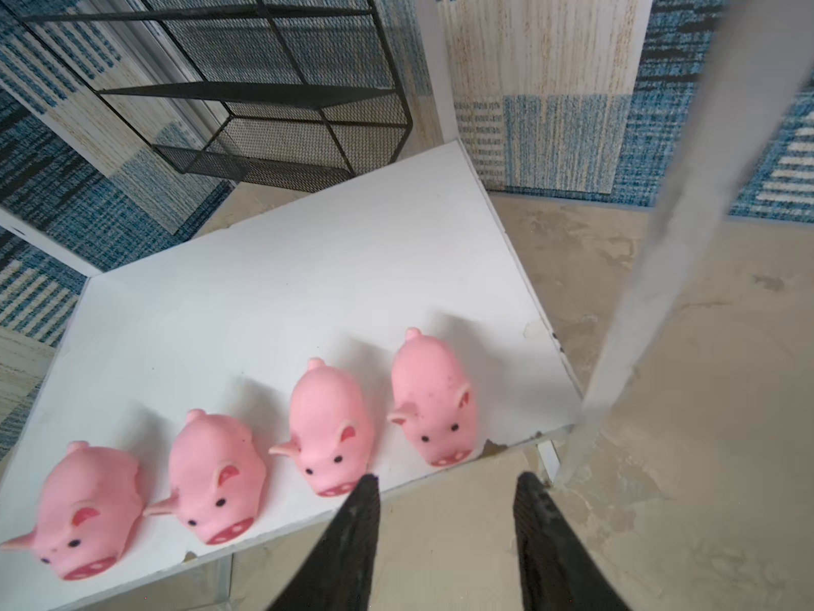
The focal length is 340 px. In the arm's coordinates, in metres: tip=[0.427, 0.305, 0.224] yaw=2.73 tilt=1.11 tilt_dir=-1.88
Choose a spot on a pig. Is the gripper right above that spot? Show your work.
Pig: at (92, 503)
Where the gripper would land: (502, 541)
Error right in the image ≈ -0.145 m
Error up in the image ≈ 0.005 m
Image right, in the arm's axes = (cos(yaw), sin(yaw)) = (cos(2.73), sin(2.73)) = (-0.916, 0.400)
Image up, in the arm's axes = (-sin(yaw), cos(yaw)) = (-0.400, -0.916)
Move = error right × image right + error up × image up = -0.145 × (-0.916, 0.400) + 0.005 × (-0.400, -0.916) = (0.131, -0.063) m
Goal = tip + move = (0.427, 0.305) + (0.131, -0.063) = (0.558, 0.242) m
Distance to move = √(0.131² + (-0.063)²) = 0.145 m
Lined up (within 0.02 m)? 0.145 ≥ 0.02, so no
